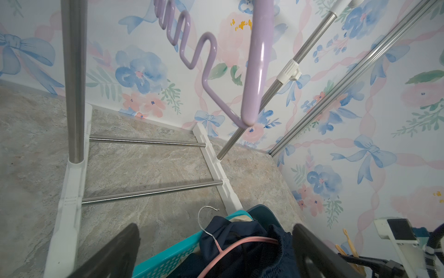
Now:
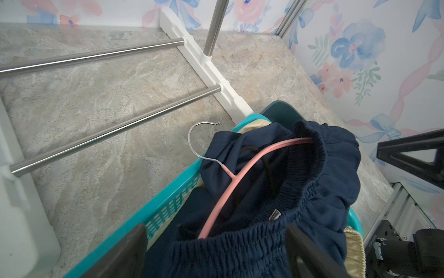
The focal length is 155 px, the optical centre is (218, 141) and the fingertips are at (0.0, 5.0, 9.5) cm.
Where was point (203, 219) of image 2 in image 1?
[193, 277]
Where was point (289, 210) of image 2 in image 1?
out of view
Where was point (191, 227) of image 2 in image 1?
out of view
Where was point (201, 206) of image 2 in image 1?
[194, 267]
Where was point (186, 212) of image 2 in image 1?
[182, 269]
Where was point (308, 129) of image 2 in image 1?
[275, 232]
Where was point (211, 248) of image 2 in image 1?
out of view
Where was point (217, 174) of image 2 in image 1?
[210, 245]
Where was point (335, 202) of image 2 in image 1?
out of view
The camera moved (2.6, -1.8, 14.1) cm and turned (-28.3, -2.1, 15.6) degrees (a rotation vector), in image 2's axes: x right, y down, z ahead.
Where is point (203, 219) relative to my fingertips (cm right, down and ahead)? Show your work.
Match in image 1: (193, 277)
Lens distortion: small, but non-square pixels can throw off triangulation
Estimated depth ≈ 16.8 cm
Right of the camera ≈ -1.7 cm
Down from the camera ≈ 7.9 cm
Offset = (right, down, depth) − fingertips = (-1.7, 7.9, 16.8) − (0.0, 5.0, 9.5) = (-1.7, 2.9, 7.3) cm
Between the fingers? no
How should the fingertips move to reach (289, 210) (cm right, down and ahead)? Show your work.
Match in image 1: out of view, so can't triangulate
Estimated depth ≈ 14.8 cm
Right of the camera ≈ 6.7 cm
Down from the camera ≈ 6.2 cm
Offset = (right, down, depth) − fingertips = (6.7, 6.2, 14.8) − (0.0, 5.0, 9.5) = (6.7, 1.2, 5.3) cm
Between the fingers? no
